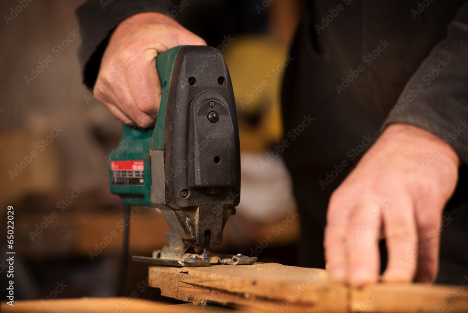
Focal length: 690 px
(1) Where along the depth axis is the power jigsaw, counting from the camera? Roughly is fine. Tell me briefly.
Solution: The depth is 23 inches.
